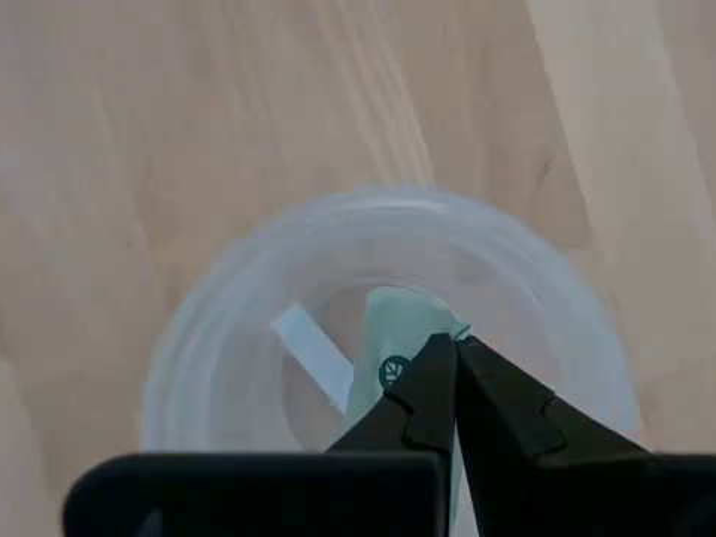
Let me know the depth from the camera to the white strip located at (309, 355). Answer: 155 millimetres
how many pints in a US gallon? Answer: 8 pints
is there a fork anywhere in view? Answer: No, there's no fork in view.
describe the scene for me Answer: A black gripper reaches over a round, translucent plastic container on a light wood surface. A pale green item with a dark round emblem is at the gripper tips, and a small white strip sits beside it.
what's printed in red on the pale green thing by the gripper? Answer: The visible mark on it is dark, not red.
